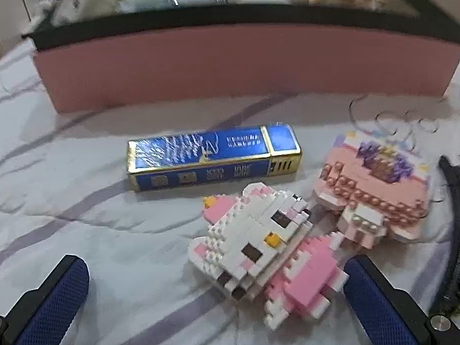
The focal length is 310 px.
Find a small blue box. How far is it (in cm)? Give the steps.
Location: (257, 152)
Opposite edges: (127, 166), (299, 147)
Size in the image = √((299 - 127)² + (166 - 147)²) = 173 px
True size ≈ 7.5 cm
Distance = focal length × true size / size in the image = 310 × 7.5 / 173 = 13.4 cm
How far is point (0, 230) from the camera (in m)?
0.119
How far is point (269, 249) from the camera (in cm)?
9.2
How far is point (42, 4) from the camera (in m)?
0.964
